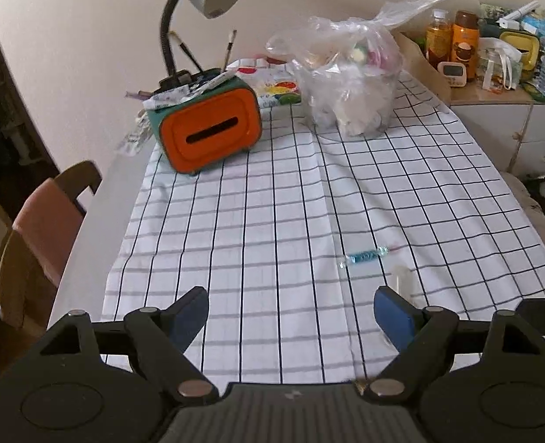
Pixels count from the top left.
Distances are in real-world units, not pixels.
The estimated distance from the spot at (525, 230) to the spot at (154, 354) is 553mm.
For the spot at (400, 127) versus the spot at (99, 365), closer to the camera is the spot at (99, 365).
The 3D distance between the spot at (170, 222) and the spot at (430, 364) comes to 521mm.
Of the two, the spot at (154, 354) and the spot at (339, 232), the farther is the spot at (339, 232).
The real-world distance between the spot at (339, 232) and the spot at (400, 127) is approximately 322mm.
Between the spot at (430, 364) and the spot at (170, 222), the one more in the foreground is the spot at (430, 364).
